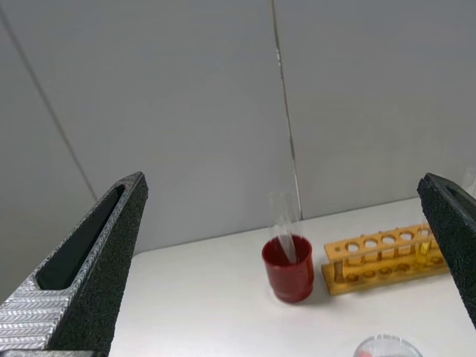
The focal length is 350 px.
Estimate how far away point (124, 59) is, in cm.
57.0
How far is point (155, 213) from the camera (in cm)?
74.1
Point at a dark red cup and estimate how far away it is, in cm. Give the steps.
Position in the image: (291, 276)
Edges: (267, 272), (312, 266)
Span in the image = sqrt((312 - 267)**2 + (272 - 266)**2) = 45 px
Physical span ~ 7.3 cm
Depth = focal length * physical span / span in the image = 350 * 7.3 / 45 = 56.8 cm
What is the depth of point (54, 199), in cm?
70.3
